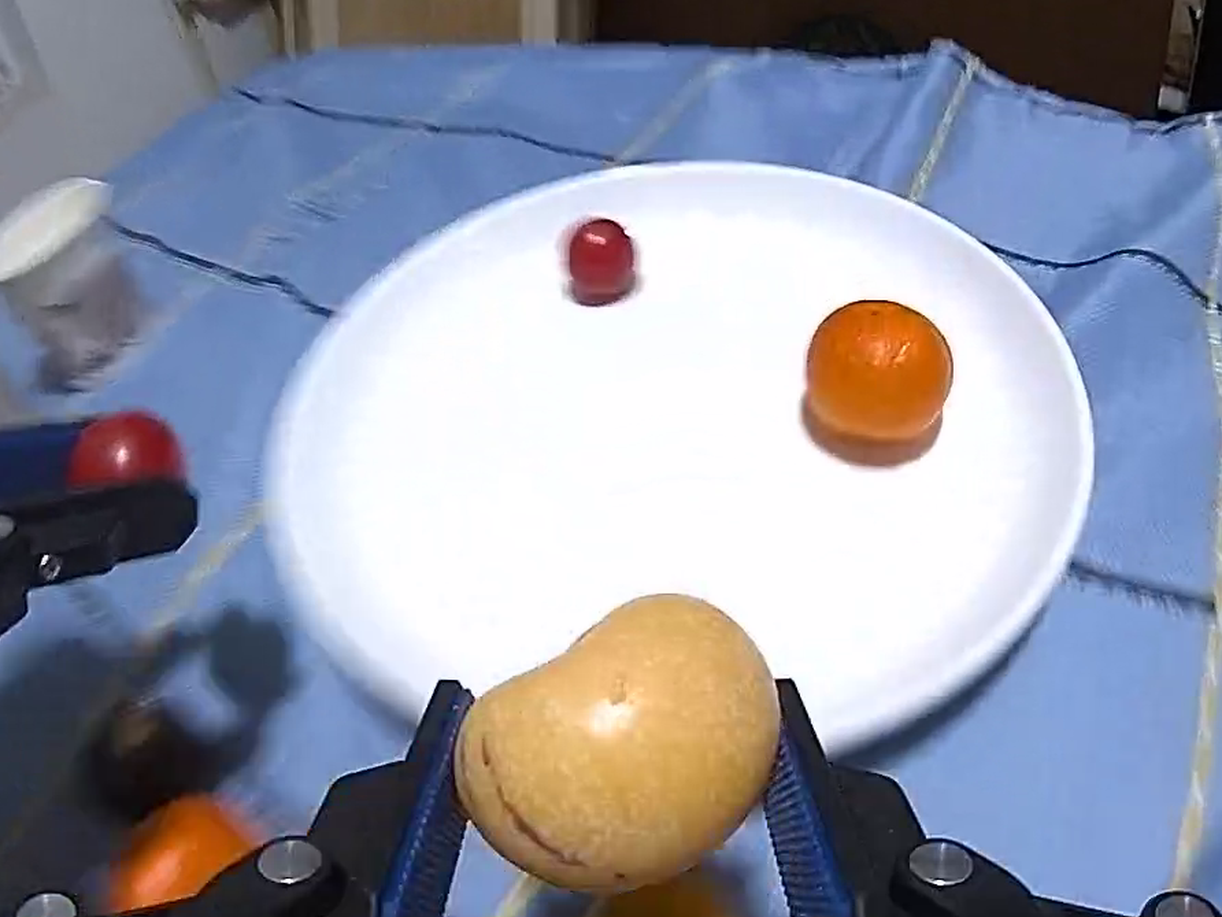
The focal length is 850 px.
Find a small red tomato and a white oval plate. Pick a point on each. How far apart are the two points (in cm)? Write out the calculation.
Small red tomato: pixel (602, 258), depth ≈ 31.1 cm
White oval plate: pixel (488, 462), depth ≈ 28.1 cm
Gap in the image plane ≈ 8.7 cm
Depth gap = 31.1 - 28.1 = 3.0 cm
Straight-line distance = sqrt(gap in the image plane^2 + depth gap^2) = sqrt(8.7^2 + 3.0^2) = 9.2 cm
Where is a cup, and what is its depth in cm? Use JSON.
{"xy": [47, 258], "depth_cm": 29.4}
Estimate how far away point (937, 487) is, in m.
0.248
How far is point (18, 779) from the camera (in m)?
0.225
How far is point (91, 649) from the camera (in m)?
0.256
